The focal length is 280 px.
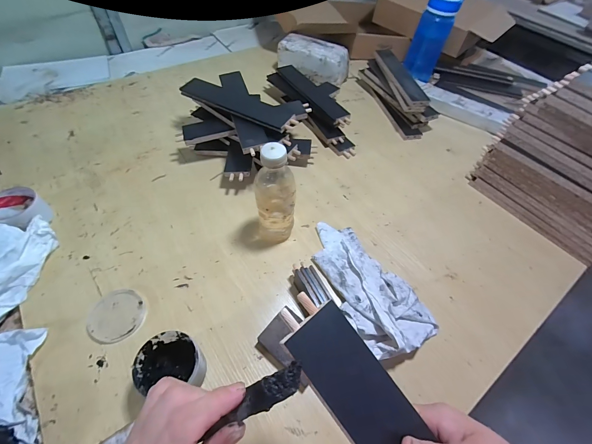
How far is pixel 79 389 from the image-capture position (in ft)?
1.327

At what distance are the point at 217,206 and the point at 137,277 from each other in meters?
0.207

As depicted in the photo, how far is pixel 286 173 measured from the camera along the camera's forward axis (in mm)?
461

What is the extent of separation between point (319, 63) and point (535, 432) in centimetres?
159.4

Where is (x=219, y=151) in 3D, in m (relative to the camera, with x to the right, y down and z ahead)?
(-0.190, -0.174, 0.702)

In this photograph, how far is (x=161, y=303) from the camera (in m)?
0.485

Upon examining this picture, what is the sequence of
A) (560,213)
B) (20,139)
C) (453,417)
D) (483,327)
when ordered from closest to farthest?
(453,417) < (483,327) < (560,213) < (20,139)

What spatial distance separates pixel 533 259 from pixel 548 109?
29.1 cm

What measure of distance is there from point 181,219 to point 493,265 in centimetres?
64.4

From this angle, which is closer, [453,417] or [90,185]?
[453,417]

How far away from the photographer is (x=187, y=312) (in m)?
0.474

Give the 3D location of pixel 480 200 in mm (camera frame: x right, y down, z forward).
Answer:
(447, -53, 684)

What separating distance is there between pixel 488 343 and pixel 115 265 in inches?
26.46

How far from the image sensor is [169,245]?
1.795 feet

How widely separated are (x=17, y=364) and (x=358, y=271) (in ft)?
1.832

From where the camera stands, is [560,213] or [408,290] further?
[560,213]

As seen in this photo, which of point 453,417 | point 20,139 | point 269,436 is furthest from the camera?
point 20,139

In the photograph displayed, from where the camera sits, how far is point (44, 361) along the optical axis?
0.422m

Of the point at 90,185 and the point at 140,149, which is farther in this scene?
the point at 140,149

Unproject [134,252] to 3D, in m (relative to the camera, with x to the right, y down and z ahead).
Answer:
(-0.306, 0.058, 0.537)

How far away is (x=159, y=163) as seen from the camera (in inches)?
26.47

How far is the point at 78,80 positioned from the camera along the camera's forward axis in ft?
2.851

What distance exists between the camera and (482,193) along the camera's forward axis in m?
0.688
